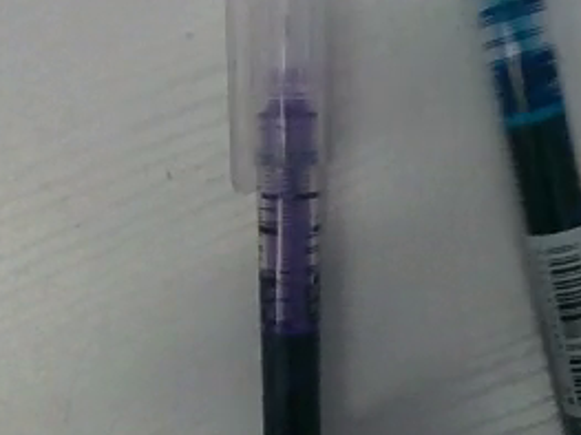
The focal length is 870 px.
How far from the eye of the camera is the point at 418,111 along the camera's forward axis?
0.139m

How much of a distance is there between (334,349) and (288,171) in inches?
1.26

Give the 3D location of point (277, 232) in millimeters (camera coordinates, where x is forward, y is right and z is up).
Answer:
(135, -2, -3)

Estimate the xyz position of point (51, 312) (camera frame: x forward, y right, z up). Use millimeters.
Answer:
(149, -41, -16)

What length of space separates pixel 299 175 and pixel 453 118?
0.026 metres

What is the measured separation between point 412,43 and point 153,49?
0.132 feet

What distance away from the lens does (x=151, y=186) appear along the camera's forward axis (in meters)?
0.144

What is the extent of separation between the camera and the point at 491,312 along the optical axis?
0.142m

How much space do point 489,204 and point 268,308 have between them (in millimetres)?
39

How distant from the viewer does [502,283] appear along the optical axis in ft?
0.462

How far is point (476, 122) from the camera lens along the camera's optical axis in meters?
0.138

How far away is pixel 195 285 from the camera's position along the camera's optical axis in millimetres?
146

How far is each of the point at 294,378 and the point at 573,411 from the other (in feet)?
0.148

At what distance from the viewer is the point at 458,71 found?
13.7 cm

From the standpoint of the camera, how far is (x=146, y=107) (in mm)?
143

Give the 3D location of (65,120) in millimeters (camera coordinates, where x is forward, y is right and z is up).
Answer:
(144, -36, 15)

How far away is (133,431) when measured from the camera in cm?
15.0

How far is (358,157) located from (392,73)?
0.54 inches
